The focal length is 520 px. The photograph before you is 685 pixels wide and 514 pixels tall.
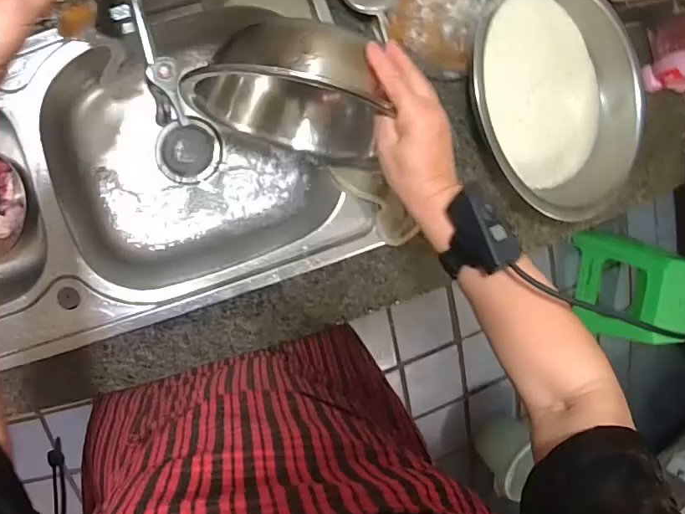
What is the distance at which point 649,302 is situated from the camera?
1452 mm

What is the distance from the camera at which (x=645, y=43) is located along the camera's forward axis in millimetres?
977

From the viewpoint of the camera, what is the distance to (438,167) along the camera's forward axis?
1.467 feet

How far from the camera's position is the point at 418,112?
0.433 m

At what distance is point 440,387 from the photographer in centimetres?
174.6

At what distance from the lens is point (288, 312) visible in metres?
0.743

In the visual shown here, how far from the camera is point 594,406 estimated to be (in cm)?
34.2

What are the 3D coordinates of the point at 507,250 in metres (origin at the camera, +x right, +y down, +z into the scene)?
(0.131, -0.003, 0.393)

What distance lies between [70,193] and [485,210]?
632 millimetres

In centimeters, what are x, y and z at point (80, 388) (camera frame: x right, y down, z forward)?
(-37.2, 19.8, 66.1)

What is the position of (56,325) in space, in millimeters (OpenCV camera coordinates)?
(-384, 100, 621)

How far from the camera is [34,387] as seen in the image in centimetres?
62.6

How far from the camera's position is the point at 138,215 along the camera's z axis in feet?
2.671
